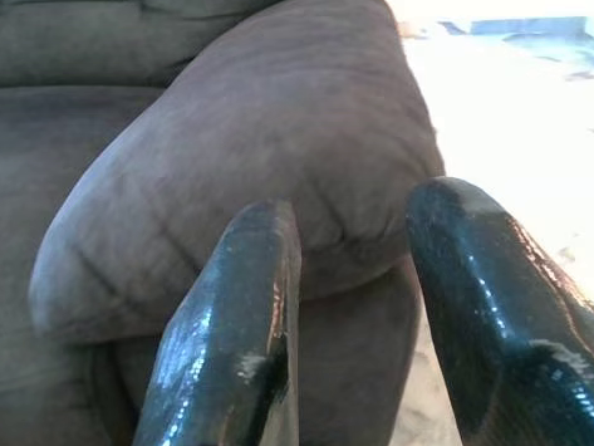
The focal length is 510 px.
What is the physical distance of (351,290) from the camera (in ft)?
0.995

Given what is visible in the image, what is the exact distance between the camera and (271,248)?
0.071m

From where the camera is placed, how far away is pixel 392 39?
1.690 feet

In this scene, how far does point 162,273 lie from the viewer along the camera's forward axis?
0.882 feet

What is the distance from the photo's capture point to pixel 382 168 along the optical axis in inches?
10.42

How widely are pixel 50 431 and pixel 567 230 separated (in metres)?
1.095

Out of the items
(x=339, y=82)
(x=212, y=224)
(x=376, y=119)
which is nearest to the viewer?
(x=212, y=224)

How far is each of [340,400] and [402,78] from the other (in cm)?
24.8

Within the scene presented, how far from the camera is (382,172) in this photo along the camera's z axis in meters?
0.263

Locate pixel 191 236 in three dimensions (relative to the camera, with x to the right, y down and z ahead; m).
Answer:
(-0.055, 0.007, 0.263)

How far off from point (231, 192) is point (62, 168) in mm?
316

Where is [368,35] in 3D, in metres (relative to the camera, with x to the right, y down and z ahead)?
(0.067, -0.174, 0.466)

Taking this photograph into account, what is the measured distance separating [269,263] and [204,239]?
19.8 centimetres

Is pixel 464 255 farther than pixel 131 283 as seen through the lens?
No

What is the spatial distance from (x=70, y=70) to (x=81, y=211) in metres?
0.613

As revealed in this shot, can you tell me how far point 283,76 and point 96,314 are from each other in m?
0.197

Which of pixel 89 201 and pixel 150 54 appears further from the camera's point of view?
pixel 150 54

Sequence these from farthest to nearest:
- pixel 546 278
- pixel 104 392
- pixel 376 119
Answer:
pixel 104 392
pixel 376 119
pixel 546 278

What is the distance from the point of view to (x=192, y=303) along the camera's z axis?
0.065 meters

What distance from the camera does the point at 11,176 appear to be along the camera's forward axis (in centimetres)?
48.6

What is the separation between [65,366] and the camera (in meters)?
0.365

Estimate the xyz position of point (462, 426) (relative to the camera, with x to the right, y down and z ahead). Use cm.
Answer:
(2.6, 3.2, 7.8)

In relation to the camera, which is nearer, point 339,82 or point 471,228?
point 471,228
